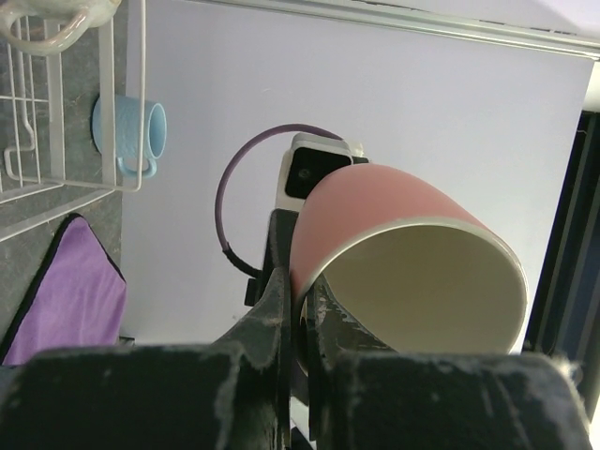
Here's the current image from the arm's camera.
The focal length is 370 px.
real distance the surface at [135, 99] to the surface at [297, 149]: 45 centimeters.
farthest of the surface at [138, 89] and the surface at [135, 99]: The surface at [138, 89].
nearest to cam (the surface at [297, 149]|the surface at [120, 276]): The surface at [297, 149].
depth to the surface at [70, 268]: 52 centimeters.
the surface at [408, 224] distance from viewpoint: 11 centimeters.
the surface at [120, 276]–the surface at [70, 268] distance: 19 centimeters.
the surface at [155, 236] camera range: 78 centimeters.
